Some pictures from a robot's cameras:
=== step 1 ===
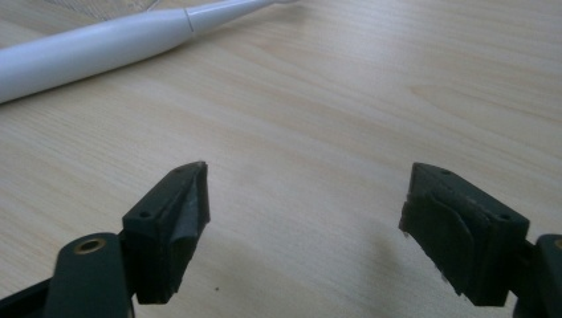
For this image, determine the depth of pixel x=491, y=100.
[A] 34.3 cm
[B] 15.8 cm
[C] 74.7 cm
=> B
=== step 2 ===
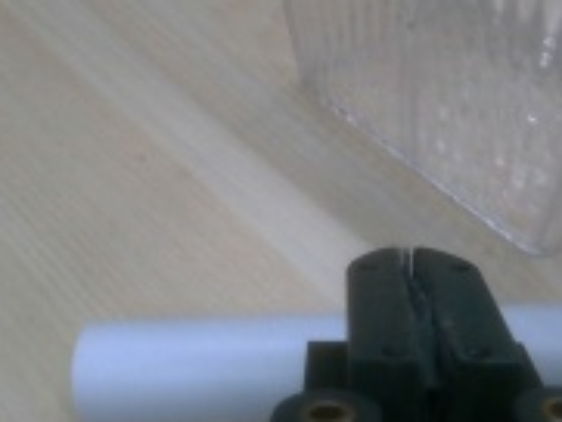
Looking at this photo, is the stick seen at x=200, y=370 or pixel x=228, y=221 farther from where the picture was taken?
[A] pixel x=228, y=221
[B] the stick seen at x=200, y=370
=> A
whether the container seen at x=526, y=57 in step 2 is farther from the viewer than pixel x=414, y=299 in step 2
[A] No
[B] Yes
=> B
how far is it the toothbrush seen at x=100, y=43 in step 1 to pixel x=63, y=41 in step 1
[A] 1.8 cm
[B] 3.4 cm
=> A
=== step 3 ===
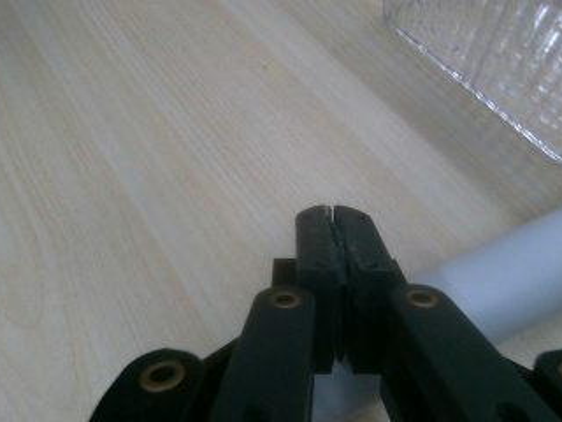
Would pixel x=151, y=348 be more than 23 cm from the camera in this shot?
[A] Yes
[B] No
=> B
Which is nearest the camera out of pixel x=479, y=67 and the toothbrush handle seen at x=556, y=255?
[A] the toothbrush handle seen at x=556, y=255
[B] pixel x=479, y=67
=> A
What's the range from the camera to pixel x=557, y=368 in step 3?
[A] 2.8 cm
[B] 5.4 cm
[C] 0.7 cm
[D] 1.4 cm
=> B
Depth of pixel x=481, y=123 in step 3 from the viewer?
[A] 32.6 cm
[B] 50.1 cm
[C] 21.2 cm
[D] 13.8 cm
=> D
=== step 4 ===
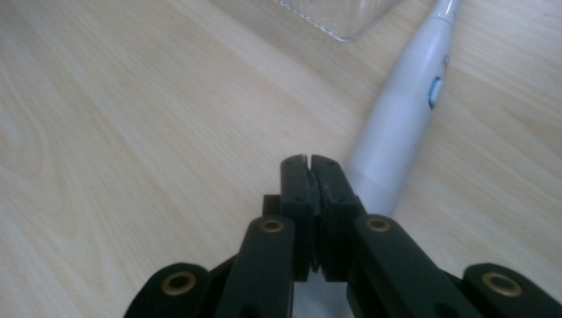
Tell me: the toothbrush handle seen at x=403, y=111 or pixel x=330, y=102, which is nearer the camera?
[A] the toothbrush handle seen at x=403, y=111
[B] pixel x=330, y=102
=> A
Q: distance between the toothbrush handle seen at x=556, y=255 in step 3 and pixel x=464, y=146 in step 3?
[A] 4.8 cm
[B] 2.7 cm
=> A
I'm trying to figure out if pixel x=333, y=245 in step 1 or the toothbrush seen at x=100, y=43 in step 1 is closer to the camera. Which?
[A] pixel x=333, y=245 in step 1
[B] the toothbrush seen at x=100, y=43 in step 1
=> A
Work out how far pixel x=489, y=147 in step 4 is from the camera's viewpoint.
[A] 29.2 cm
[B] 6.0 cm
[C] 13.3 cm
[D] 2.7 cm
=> C
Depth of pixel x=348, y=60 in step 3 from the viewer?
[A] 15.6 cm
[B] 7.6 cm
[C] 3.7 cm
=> A
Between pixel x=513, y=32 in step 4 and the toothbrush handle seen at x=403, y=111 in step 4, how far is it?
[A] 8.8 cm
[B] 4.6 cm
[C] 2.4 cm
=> A
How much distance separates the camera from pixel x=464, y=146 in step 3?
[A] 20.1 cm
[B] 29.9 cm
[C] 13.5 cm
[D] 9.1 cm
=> C
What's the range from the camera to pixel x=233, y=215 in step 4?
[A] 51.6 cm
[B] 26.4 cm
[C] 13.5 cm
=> C
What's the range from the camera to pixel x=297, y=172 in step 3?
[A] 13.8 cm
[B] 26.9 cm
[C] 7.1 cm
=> A
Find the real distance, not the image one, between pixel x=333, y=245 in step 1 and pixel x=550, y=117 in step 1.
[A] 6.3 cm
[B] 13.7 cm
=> B
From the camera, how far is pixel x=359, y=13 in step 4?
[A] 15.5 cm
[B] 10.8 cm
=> A
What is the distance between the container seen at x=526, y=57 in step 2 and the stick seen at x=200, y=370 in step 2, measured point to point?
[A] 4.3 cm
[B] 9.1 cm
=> B
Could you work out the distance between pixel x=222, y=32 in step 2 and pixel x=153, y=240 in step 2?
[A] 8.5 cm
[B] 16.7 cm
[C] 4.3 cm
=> A
